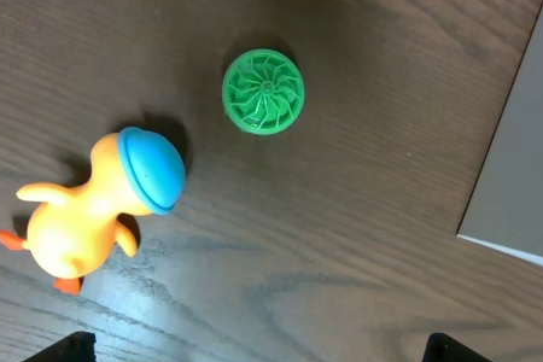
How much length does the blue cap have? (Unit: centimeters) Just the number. 5.0
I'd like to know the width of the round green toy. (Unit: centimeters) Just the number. 5.0
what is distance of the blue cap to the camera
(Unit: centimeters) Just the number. 21.6
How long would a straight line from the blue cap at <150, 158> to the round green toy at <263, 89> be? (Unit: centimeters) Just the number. 8.1
